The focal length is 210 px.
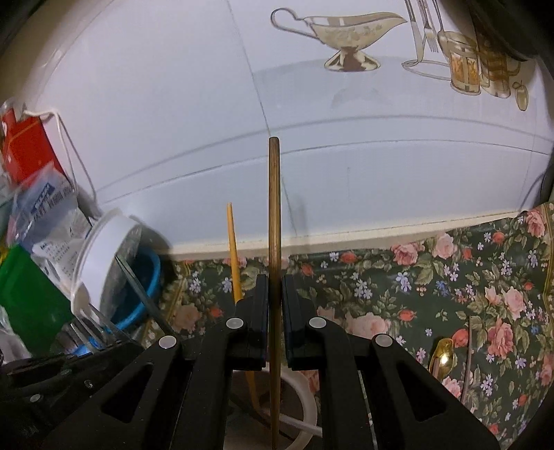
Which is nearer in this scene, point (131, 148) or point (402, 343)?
point (402, 343)

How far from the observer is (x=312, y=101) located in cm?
18.3

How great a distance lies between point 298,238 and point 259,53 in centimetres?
24.4

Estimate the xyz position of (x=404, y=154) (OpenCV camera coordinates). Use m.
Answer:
(0.154, -0.086, 0.201)

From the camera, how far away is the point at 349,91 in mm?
169

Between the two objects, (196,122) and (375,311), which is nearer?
(196,122)

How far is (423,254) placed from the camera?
25.7 centimetres

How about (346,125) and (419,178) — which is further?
(419,178)

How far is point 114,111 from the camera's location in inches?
7.81

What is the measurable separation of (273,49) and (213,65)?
0.062 metres

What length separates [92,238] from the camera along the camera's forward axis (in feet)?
0.673

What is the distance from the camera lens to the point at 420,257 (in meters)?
0.256

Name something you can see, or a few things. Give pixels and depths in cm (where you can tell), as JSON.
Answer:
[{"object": "brown wooden chopstick", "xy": [274, 221], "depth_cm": 13.0}, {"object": "yellow chopstick", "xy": [232, 249]}, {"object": "gold spoon", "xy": [441, 356]}, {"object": "white-lidded jar", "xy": [103, 255], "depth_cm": 20.8}, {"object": "floral tablecloth", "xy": [416, 294], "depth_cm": 22.8}]

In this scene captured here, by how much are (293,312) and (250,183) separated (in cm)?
20.0

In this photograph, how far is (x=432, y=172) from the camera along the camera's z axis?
206 mm

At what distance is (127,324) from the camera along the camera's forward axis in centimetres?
24.3

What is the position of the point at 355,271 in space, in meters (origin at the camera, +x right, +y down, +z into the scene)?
(0.120, 0.060, 0.283)

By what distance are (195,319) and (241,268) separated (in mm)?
112
